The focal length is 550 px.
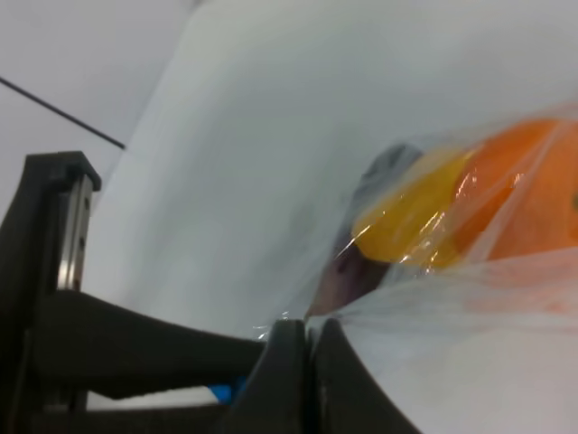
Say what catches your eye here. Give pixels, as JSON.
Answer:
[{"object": "yellow pear", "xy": [411, 212]}]

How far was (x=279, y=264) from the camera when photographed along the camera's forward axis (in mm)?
443

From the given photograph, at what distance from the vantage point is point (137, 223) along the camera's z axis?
2.073 feet

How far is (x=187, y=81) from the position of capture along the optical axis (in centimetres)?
68.1

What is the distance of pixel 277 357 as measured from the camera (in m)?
0.098

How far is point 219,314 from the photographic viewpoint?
0.473 meters

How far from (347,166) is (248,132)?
150 millimetres

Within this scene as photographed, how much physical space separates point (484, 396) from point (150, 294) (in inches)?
14.26

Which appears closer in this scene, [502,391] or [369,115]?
[502,391]

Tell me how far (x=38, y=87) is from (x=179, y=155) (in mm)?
216

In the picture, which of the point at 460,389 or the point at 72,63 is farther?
the point at 72,63

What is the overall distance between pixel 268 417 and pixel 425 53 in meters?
0.386

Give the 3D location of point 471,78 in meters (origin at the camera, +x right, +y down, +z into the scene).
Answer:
(0.123, -0.095, 0.377)

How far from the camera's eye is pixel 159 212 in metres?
0.608

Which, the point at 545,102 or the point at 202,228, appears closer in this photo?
the point at 545,102

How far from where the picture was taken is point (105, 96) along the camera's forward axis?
29.15 inches

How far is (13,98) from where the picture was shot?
0.672 meters

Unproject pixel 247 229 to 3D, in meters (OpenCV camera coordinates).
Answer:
(-0.039, 0.010, 0.491)
